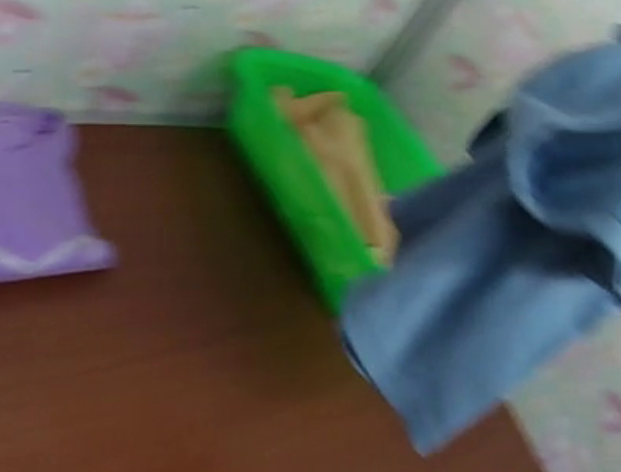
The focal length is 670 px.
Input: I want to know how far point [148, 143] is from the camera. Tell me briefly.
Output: Its depth is about 27.1 inches.
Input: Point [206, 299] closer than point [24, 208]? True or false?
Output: false
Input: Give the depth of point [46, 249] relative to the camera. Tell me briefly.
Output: Looks like 18.8 inches.
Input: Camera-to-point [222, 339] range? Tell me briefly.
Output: Somewhere near 22.5 inches.
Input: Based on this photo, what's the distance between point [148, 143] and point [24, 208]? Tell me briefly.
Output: I get 8.7 inches.
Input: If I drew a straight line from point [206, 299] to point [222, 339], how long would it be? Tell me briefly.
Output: Approximately 1.6 inches.
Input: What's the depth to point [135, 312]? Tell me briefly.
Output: It's 21.0 inches away.
